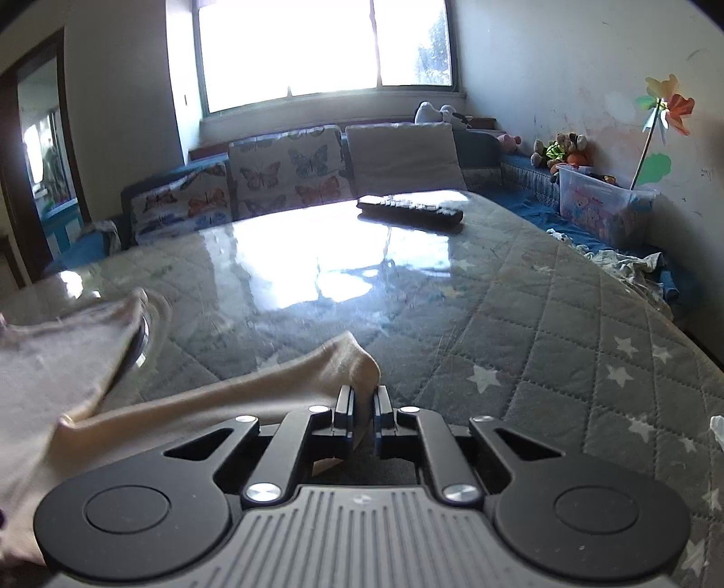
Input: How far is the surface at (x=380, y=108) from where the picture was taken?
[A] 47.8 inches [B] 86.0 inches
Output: B
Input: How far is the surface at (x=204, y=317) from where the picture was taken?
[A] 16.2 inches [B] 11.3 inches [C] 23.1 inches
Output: B
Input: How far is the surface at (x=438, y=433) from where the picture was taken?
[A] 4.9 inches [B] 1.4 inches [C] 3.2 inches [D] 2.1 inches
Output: C
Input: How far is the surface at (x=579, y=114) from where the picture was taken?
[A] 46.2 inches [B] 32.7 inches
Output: A
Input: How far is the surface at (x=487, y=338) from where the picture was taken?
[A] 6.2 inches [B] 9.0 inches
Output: B
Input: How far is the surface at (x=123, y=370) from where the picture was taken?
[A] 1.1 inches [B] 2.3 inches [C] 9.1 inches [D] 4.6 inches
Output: C
